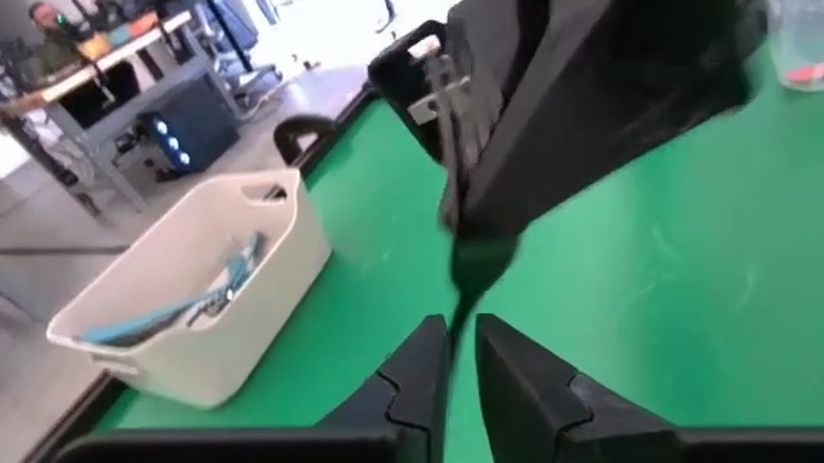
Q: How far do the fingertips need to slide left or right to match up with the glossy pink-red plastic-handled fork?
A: That's 30.2 centimeters right.
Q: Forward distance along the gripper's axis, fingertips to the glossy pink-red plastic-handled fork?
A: 29.8 centimeters ahead.
